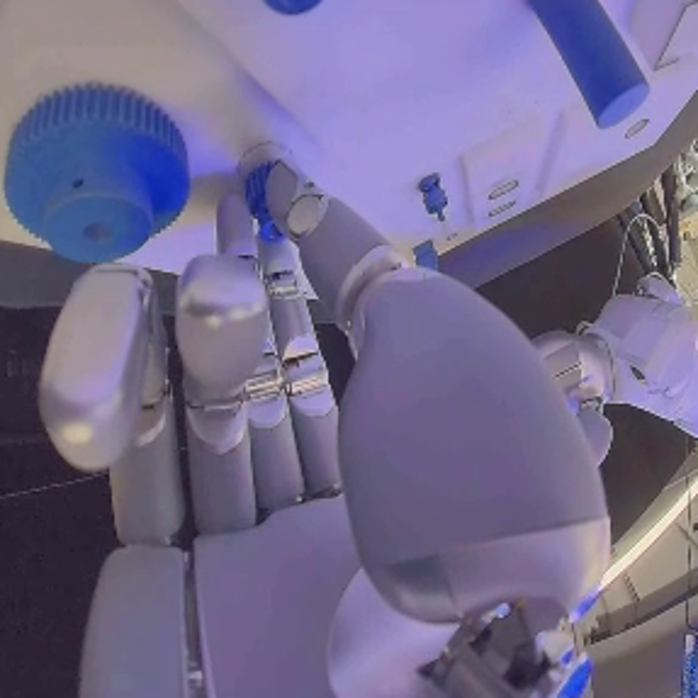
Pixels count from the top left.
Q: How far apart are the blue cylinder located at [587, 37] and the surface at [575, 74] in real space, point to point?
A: 0.8 cm
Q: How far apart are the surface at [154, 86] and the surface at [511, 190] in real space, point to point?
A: 22.7 cm
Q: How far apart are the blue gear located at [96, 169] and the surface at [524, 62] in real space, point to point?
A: 14.5 cm
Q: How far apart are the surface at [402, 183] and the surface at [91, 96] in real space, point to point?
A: 14.9 cm
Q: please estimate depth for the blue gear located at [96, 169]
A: 6.9 cm
